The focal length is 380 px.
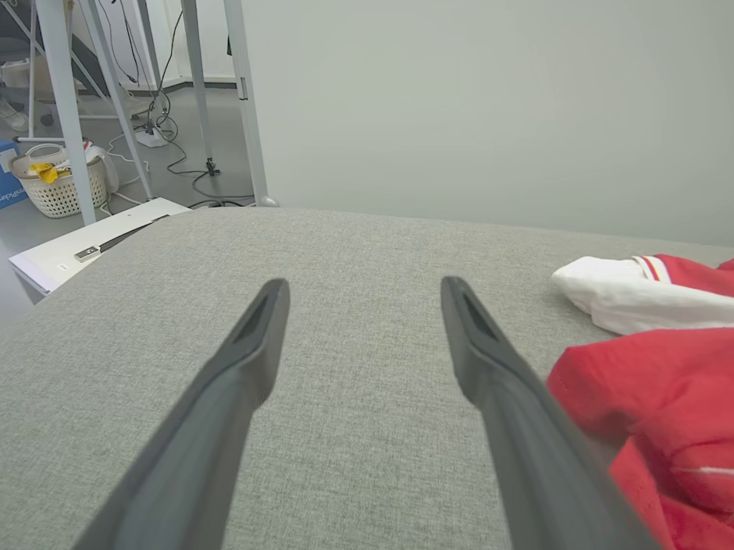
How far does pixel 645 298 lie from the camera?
22.6 centimetres

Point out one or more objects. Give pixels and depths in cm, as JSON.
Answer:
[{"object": "basket", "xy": [58, 182], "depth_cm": 98.2}, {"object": "garment", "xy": [710, 386], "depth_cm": 15.3}]

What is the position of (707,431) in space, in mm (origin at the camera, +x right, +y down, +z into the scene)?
(123, 57, 139)

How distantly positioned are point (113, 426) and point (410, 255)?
23.2cm

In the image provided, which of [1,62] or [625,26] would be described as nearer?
[625,26]

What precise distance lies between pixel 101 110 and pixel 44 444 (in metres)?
2.422

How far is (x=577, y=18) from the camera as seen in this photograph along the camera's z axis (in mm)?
431

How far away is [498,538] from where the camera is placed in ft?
0.511

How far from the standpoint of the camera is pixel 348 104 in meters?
0.544

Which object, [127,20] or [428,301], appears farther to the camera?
[127,20]

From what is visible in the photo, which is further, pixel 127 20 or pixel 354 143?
pixel 127 20

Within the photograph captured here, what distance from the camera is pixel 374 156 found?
581 millimetres

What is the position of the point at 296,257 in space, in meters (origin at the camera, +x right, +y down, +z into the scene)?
(-0.059, -0.015, 0.316)

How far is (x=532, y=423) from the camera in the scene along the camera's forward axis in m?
0.068

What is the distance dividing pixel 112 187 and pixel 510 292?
1303 mm

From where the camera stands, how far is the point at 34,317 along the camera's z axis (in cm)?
26.8

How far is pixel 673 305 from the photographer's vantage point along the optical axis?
21.6 cm

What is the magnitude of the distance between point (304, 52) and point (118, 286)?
16.01 inches
